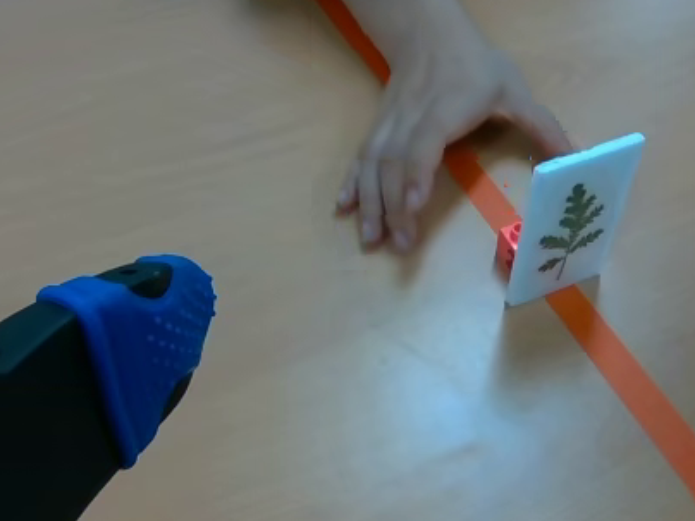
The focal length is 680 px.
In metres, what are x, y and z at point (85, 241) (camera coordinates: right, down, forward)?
(-0.139, -0.010, 0.379)

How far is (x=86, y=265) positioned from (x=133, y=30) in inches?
8.52

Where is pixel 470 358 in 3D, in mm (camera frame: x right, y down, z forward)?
(58, 46, 317)

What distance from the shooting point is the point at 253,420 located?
30.6 cm

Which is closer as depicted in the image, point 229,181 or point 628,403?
point 628,403

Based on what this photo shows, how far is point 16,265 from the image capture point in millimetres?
371

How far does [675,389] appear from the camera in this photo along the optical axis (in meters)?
0.298

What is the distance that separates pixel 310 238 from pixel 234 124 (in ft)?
0.355

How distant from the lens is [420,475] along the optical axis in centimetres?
28.4

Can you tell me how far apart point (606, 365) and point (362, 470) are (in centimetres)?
12.4

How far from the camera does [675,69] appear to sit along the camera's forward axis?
44.7 cm

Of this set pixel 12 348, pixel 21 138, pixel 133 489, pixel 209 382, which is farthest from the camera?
pixel 21 138

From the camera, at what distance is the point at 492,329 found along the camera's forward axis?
1.070 feet

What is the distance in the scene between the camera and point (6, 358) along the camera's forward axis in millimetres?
79

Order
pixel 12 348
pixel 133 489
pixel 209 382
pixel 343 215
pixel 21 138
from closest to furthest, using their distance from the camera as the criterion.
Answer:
pixel 12 348
pixel 133 489
pixel 209 382
pixel 343 215
pixel 21 138

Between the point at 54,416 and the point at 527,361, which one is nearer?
the point at 54,416

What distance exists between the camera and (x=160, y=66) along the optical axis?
47.5 cm

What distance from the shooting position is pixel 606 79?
1.455ft

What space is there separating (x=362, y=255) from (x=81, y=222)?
0.510 feet

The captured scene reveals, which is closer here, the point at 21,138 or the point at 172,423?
the point at 172,423

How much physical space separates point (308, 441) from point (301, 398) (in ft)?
0.070

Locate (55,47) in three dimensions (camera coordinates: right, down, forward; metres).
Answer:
(-0.202, -0.149, 0.494)

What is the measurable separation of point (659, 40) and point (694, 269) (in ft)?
0.705
